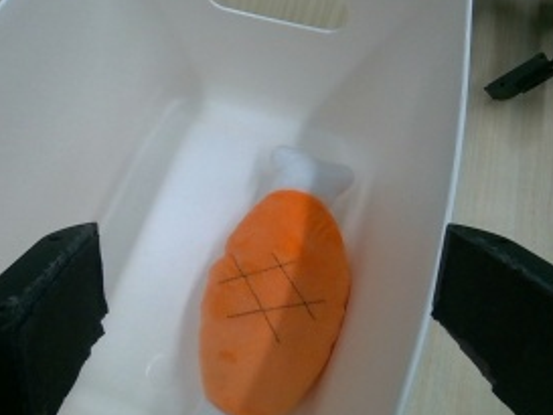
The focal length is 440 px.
measured depth of the tub at (5, 130): 7.9 in
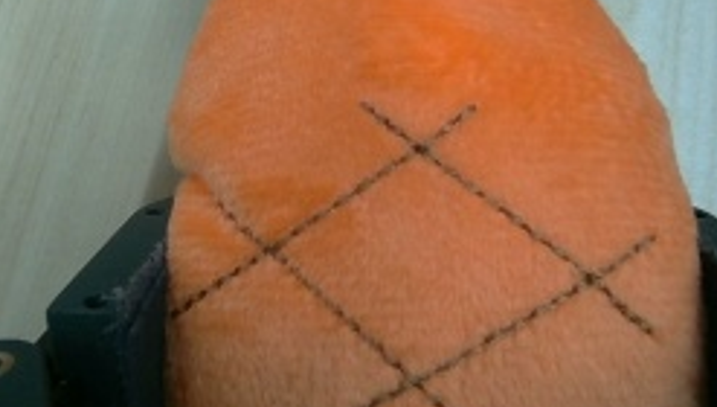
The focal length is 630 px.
measured depth of the point at (433, 74): 2.5 in
